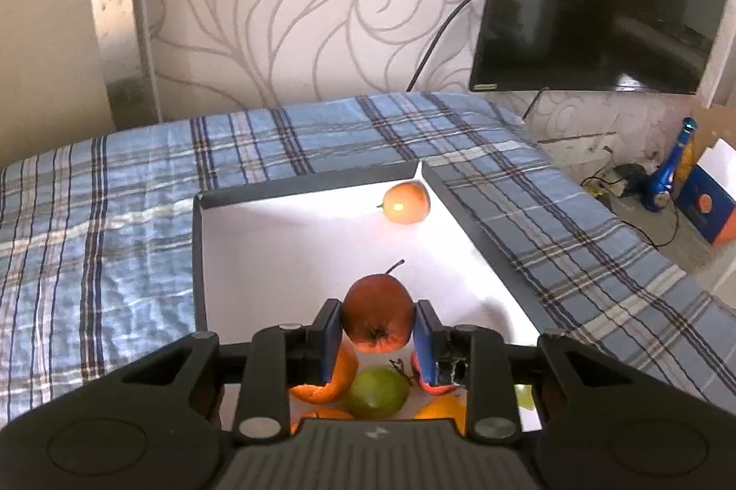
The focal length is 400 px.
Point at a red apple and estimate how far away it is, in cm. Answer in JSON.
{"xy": [378, 315], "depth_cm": 14.1}
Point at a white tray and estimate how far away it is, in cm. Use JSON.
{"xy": [294, 250], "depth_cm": 26.9}
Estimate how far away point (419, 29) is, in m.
0.563
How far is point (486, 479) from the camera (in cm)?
4.8
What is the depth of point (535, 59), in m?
0.581
